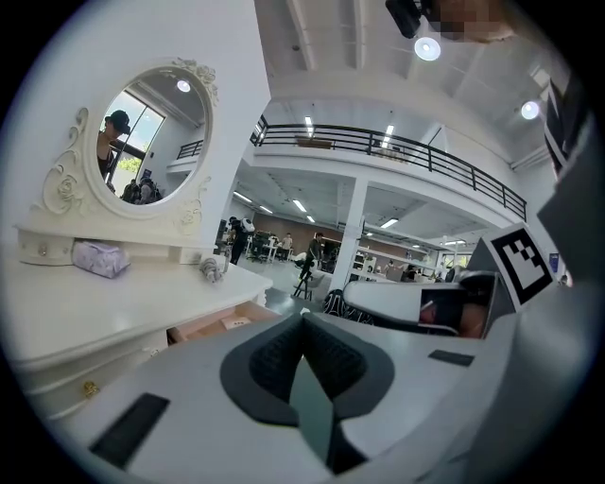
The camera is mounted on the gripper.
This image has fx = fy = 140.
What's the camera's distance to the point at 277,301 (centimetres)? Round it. 214 centimetres.
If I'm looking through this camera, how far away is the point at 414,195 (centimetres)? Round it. 211 centimetres.
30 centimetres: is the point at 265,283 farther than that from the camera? Yes.
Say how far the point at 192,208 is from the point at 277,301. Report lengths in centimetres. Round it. 194 centimetres.
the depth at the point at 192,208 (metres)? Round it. 0.54 metres.
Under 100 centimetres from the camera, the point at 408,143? No.
